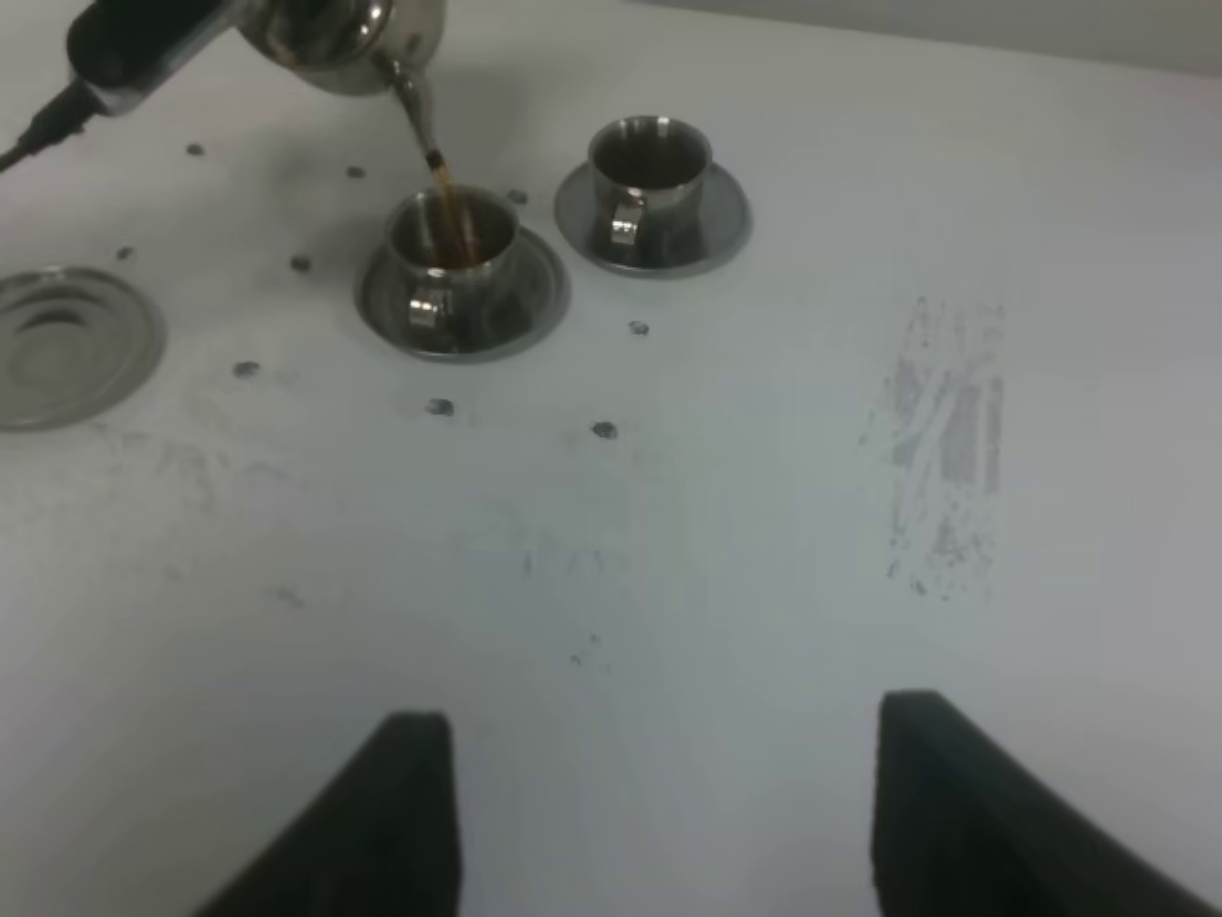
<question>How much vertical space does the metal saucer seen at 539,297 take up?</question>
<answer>16 mm</answer>
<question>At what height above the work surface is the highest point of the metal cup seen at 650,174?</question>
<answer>41 mm</answer>
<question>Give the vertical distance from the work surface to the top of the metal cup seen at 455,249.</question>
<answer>42 mm</answer>
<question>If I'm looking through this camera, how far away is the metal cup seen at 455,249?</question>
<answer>513 mm</answer>
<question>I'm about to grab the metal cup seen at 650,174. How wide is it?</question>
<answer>49 mm</answer>
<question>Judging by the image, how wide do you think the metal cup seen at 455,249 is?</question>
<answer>52 mm</answer>
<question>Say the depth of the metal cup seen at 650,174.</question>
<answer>548 mm</answer>
